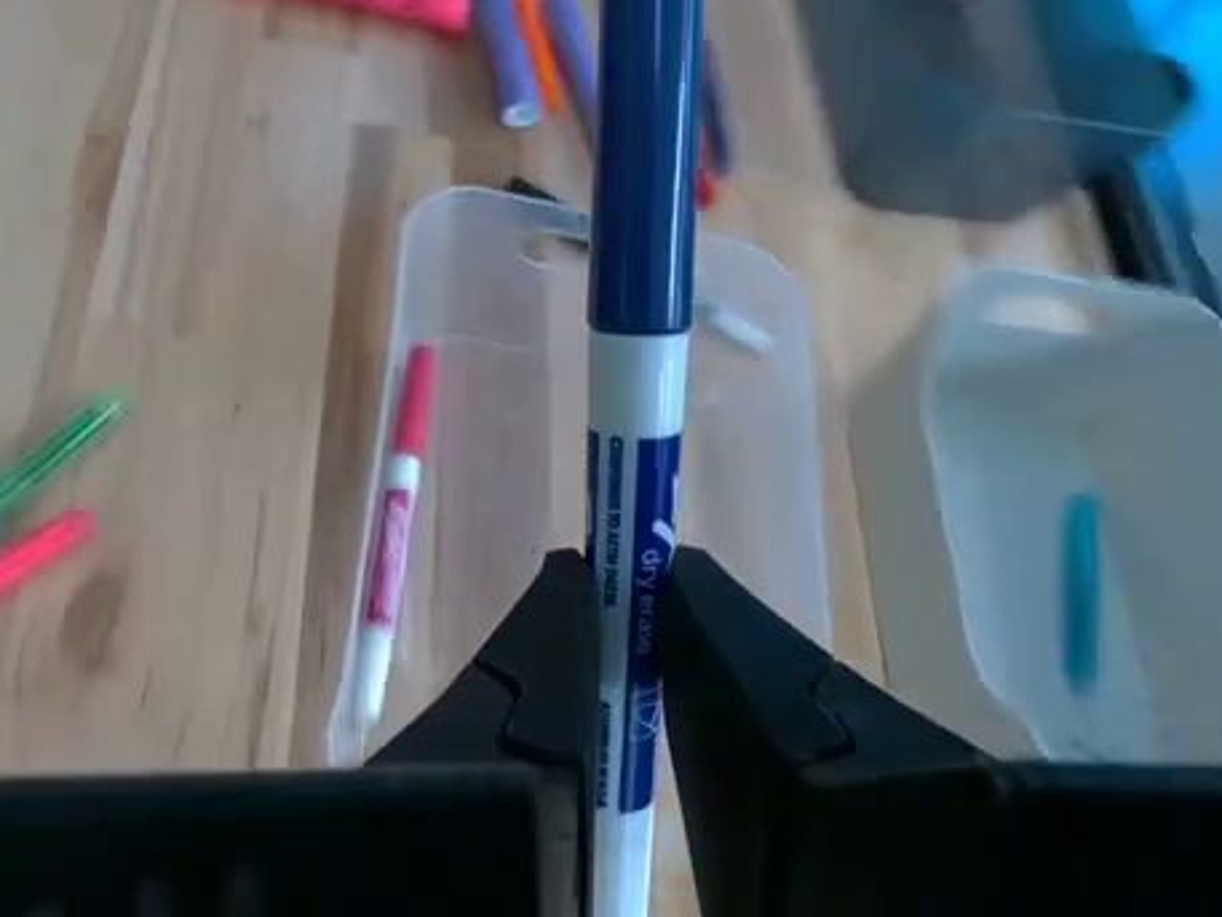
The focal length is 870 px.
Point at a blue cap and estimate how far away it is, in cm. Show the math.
Pixel: (643, 116)
Endpoints: (600, 142), (696, 145)
Size in the image = sqrt((696 - 600)^2 + (145 - 142)^2) = 96 px
Real size: about 1.0 cm
Depth = focal length * real size / size in the image = 870 * 1.0 / 96 = 9.1 cm
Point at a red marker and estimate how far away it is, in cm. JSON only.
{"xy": [389, 544], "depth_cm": 29.7}
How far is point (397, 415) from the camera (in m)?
0.332
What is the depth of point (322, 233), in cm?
35.6
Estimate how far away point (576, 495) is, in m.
0.339
